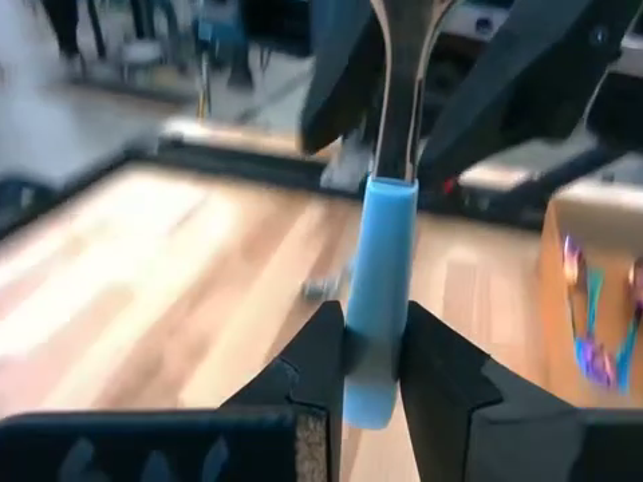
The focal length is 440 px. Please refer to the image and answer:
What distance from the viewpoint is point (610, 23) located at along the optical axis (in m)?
0.116

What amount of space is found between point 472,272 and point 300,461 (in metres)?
0.422

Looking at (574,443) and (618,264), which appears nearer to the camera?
(574,443)

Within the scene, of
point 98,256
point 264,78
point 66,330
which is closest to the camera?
point 66,330

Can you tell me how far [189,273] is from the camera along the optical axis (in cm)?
42.2

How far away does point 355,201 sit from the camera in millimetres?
541

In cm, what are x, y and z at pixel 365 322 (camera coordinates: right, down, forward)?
(0.9, 1.6, 8.7)

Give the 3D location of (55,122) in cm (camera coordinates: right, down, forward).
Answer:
(-180.5, -80.5, 296.7)

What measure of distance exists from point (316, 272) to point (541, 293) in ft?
0.707

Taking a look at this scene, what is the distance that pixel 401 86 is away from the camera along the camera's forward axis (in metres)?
0.076

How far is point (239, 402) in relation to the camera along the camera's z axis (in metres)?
0.061

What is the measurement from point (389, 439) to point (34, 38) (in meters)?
5.810

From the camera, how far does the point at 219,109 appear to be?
326.0cm

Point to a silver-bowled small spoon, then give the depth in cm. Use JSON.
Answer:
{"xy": [379, 287], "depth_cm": 8.5}

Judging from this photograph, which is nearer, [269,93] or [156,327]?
[156,327]

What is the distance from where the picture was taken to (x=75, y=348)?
13.46 inches

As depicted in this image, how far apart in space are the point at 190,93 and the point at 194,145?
10.727ft

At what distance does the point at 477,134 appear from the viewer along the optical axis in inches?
4.19
